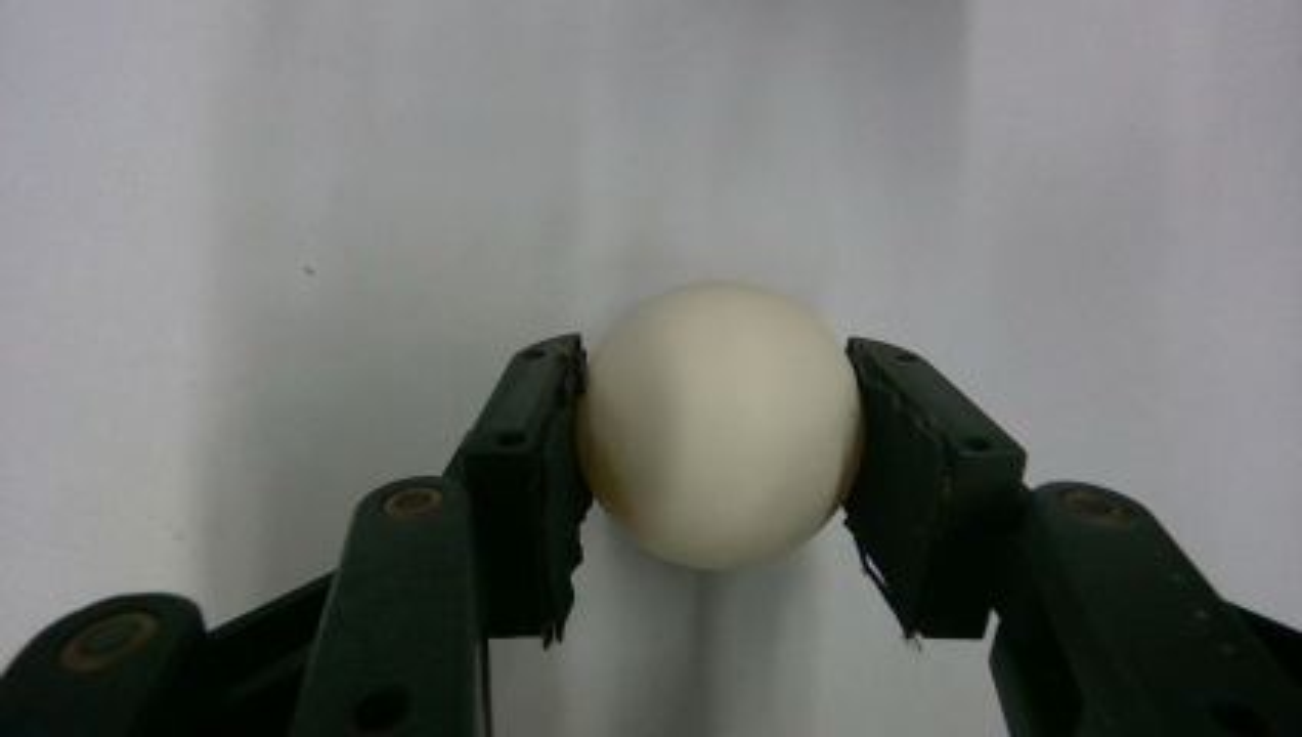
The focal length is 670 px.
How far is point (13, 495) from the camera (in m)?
0.12
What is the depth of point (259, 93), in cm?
12.5
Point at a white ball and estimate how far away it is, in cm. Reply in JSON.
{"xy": [720, 416], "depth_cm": 7.2}
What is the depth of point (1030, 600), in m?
0.06
